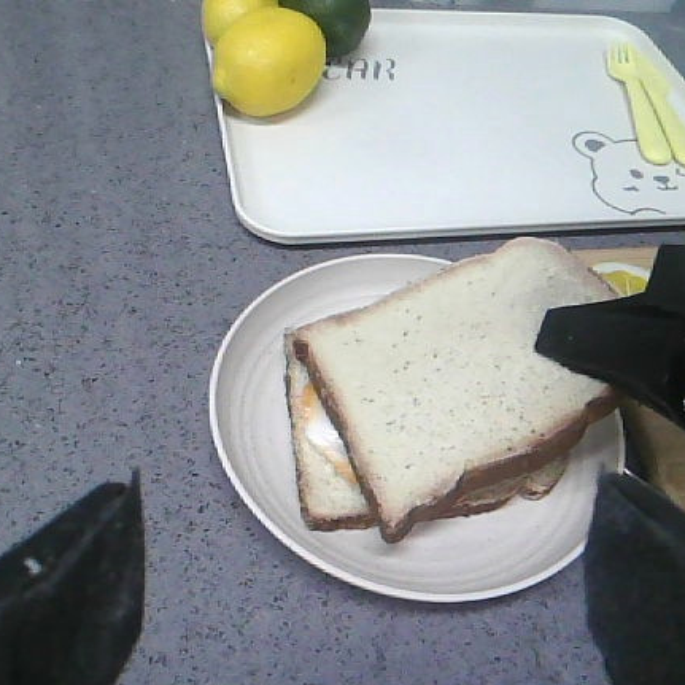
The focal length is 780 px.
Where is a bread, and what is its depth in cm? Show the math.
Pixel: (444, 404)
Edges: (432, 276), (519, 488)
Size in the image = √((519 − 432)² + (488 − 276)²) = 229 px
True size ≈ 10.7 cm
Depth = focal length × true size / size in the image = 780 × 10.7 / 229 = 36.4 cm
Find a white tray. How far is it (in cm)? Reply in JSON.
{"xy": [464, 123], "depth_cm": 57.0}
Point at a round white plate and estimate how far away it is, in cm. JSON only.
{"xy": [499, 552], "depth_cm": 34.8}
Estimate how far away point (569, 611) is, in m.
0.339
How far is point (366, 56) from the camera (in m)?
0.610
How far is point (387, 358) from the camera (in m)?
0.353
